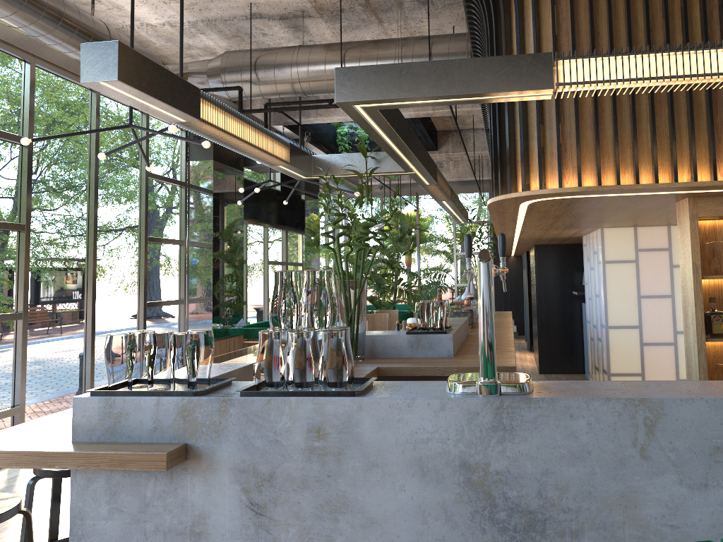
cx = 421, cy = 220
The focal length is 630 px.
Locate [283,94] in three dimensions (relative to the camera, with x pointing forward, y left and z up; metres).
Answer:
(6.64, 1.46, 1.34)

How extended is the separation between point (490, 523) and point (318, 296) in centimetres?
91

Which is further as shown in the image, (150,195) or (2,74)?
(150,195)

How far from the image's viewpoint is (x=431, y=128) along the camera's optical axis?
37.8ft

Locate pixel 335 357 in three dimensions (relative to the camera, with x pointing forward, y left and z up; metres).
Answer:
(2.09, 0.29, -0.46)

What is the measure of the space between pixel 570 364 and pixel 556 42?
7140 millimetres

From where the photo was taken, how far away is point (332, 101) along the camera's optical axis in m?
7.34

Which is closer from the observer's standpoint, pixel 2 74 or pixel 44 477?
pixel 44 477

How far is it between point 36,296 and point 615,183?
18.0 feet

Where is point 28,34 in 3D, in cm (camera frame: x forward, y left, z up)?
(481, 302, 143)

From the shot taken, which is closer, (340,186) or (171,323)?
(171,323)

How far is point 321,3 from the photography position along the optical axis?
6.56m

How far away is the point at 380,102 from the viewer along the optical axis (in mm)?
2615

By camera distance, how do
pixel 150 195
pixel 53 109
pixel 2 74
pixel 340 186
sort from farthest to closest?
1. pixel 340 186
2. pixel 150 195
3. pixel 53 109
4. pixel 2 74

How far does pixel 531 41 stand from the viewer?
371 cm

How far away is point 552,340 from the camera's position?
9.80 metres

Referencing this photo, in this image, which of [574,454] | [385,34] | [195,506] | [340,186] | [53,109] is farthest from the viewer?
[340,186]

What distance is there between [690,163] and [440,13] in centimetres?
415

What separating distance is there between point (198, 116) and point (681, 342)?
5.16 m

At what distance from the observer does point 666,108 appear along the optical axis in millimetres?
3500

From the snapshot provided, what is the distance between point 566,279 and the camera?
9852 millimetres

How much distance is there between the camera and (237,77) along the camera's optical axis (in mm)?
6531

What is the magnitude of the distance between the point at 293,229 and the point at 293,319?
10783mm
